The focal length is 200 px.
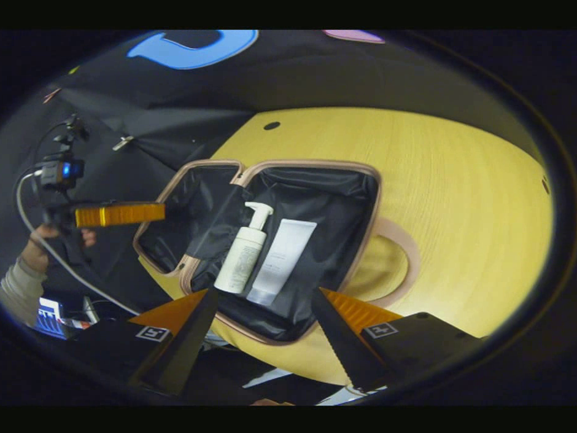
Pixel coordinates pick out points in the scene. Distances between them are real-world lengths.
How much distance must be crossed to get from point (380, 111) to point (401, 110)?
5.9cm

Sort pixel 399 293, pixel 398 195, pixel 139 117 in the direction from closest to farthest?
pixel 399 293
pixel 398 195
pixel 139 117

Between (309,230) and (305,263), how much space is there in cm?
5.7

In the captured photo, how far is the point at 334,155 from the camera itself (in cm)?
37.7

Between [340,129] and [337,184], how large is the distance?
0.21 m

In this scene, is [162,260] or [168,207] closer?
[162,260]

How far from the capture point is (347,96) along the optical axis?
392mm

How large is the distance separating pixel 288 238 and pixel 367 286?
140 mm

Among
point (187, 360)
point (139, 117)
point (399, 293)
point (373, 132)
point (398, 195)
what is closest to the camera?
point (187, 360)

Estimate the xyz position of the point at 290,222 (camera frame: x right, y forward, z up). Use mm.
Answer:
(4, 308, -11)

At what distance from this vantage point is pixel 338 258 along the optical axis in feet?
0.85

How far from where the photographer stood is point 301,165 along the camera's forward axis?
28.4 cm

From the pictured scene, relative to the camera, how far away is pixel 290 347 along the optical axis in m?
0.23

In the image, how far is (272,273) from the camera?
257mm

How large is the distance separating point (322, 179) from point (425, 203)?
173 millimetres

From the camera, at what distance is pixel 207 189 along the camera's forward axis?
1.257ft

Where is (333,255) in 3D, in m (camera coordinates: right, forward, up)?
(0.063, 0.261, -0.061)

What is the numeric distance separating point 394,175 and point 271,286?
0.28 meters

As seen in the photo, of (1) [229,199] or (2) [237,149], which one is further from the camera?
(2) [237,149]

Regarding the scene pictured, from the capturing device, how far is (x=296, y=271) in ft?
0.87

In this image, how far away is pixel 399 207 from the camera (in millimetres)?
267

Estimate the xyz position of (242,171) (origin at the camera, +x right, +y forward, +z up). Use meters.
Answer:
(-0.080, 0.336, 0.094)
